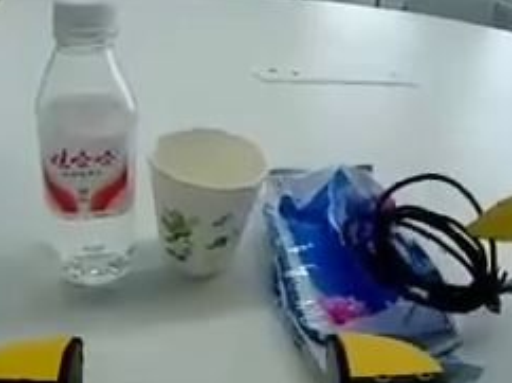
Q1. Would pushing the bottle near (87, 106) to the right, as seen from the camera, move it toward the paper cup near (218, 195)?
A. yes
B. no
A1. A

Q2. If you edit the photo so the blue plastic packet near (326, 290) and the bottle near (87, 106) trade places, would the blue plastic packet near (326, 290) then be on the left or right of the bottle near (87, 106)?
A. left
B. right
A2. A

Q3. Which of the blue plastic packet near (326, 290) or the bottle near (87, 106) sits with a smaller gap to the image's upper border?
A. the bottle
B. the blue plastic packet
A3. A

